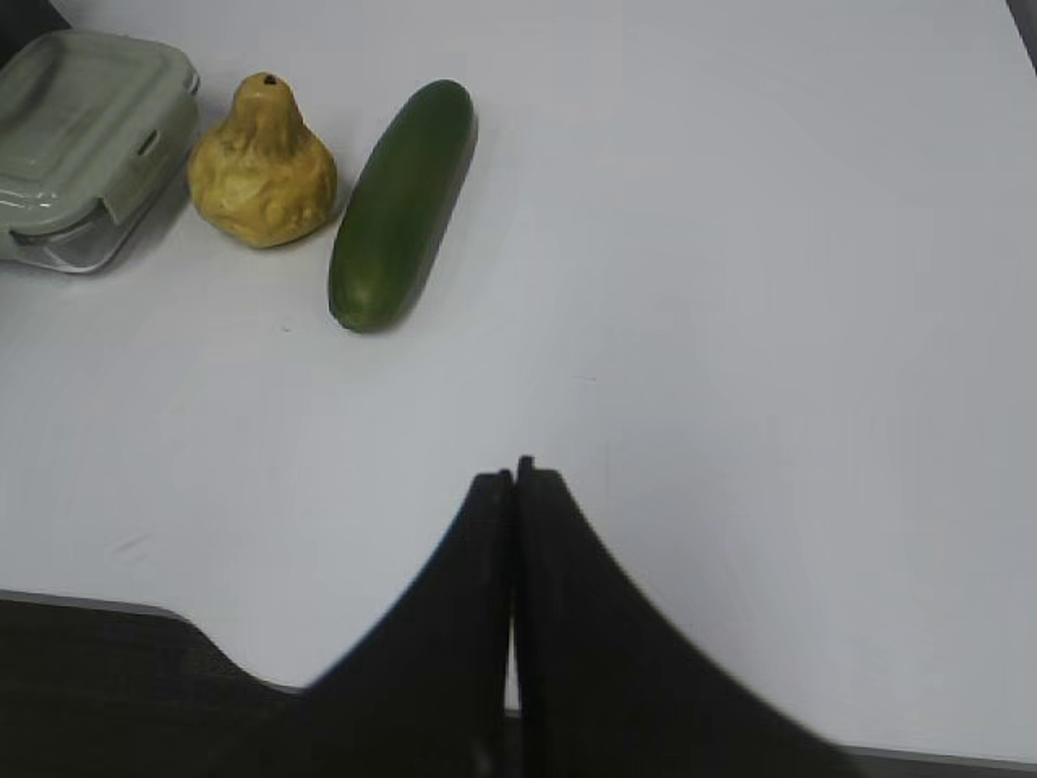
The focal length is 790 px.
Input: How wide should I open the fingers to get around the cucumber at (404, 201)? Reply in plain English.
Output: The real width of the cucumber at (404, 201) is roughly 5.3 cm.
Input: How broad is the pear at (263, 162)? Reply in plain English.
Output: The physical width of the pear at (263, 162) comes out to 7.1 cm.
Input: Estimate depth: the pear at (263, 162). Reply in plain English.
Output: Measured from the camera, the pear at (263, 162) is 39.8 cm away.
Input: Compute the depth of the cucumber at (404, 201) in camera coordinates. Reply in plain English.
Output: From the lens, the cucumber at (404, 201) is about 41.1 cm away.
